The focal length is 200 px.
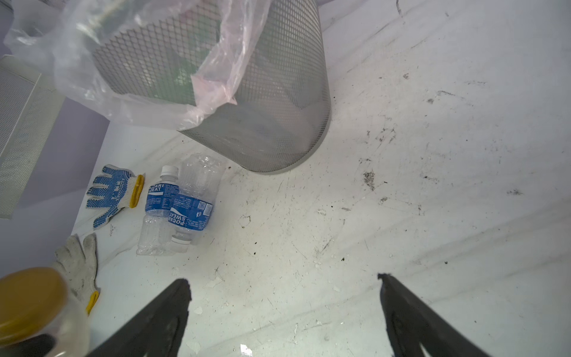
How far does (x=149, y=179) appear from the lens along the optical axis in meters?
0.487

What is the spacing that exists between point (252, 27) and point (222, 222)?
31.3 centimetres

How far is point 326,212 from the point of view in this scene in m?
0.306

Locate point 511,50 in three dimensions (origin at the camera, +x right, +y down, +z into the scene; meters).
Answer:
(0.319, -0.159, 0.278)

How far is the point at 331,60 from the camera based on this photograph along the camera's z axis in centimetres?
38.8

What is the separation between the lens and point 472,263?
0.748 ft

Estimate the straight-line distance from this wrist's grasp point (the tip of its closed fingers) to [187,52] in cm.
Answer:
13.4

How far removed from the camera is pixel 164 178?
40.1 centimetres

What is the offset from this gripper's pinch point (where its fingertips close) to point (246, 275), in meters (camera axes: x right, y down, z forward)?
(-0.057, 0.105, 0.229)

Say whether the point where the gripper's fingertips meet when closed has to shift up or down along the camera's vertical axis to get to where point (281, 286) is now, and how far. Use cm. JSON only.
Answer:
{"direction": "down", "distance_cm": 10.8}

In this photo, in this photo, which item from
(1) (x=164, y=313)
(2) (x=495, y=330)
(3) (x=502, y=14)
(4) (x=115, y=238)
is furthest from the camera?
(4) (x=115, y=238)

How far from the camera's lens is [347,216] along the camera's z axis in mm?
293

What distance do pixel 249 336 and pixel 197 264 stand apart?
144 millimetres

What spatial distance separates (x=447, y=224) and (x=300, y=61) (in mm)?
252

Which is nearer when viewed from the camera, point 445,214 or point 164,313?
point 164,313

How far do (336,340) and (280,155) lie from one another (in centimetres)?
23.7

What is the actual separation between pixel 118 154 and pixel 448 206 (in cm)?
75.1

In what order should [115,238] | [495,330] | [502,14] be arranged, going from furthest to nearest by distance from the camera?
[115,238] → [502,14] → [495,330]

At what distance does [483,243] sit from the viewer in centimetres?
22.9

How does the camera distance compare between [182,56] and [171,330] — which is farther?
[182,56]

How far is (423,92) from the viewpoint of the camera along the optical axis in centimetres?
30.6

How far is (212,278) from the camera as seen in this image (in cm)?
34.5

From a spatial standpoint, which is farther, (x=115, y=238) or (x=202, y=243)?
(x=115, y=238)

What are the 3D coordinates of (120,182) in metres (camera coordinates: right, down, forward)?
(-0.421, 0.024, 0.521)

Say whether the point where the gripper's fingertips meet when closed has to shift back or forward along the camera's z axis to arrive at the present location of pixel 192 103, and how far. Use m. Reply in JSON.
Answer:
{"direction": "forward", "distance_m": 0.057}

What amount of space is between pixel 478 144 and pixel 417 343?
291 mm

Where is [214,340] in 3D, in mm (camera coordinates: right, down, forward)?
(-105, 243, 310)
